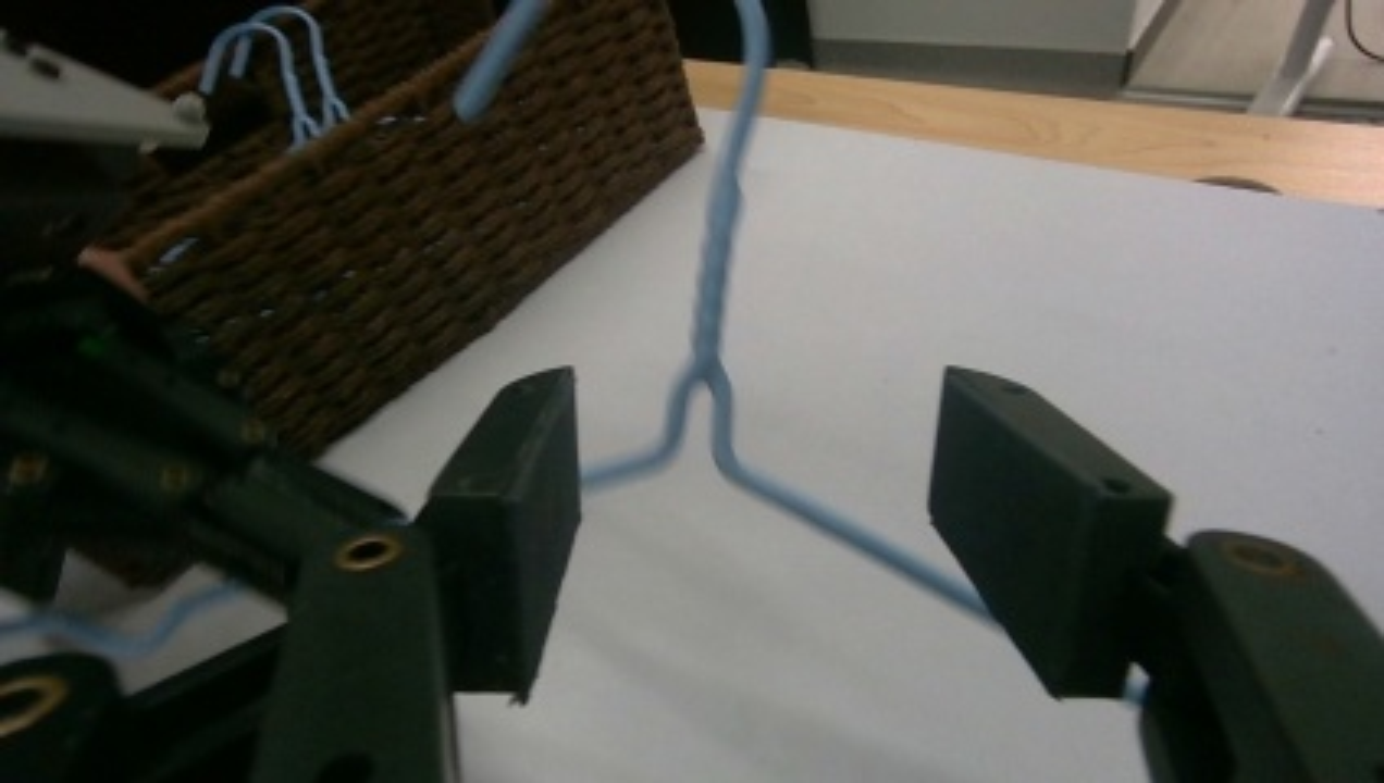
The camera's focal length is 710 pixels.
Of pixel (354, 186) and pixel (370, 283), pixel (354, 186) is higher.
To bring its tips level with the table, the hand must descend 13.3 cm.
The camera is 22.0 cm above the table.
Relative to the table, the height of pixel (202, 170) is 5.7 cm.
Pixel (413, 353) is 1.6 cm above the table.
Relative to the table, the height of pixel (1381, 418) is 0.0 cm.
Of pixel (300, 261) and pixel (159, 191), pixel (159, 191) is lower.
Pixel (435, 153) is 9.0 cm above the table.
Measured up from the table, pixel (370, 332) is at 3.9 cm.
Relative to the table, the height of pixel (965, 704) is 0.0 cm.
